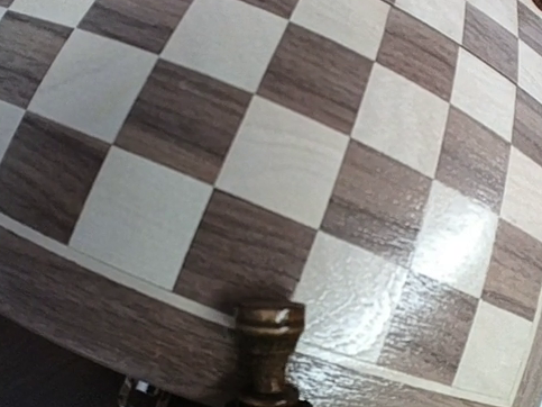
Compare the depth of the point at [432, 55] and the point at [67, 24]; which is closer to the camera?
point at [67, 24]
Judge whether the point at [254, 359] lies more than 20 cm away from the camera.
no
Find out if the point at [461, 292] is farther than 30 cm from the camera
no
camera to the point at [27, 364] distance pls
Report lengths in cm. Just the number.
10.1
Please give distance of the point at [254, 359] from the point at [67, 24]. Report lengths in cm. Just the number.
11.2
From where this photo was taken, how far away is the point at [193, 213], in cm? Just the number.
9.7
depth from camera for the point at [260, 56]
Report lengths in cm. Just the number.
10.8
